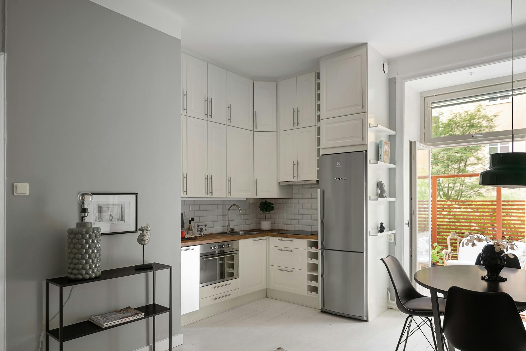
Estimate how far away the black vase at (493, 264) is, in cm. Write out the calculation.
Edge pixels: (496, 243), (496, 281)
Physical size: about 27.9 cm
Apparent size = 281 - 243 = 38 px
Focal length: about 350 px
Distance from the camera = focal length * physical size / apparent size = 350 * 27.9 / 38 = 257.0 cm
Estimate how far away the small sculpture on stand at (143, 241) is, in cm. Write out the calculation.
Edge pixels: (141, 226), (143, 269)
Physical size: about 34.5 cm
Apparent size = sqrt((143 - 141)^2 + (269 - 226)^2) = 43 px
Distance from the camera = focal length * physical size / apparent size = 350 * 34.5 / 43 = 280.8 cm
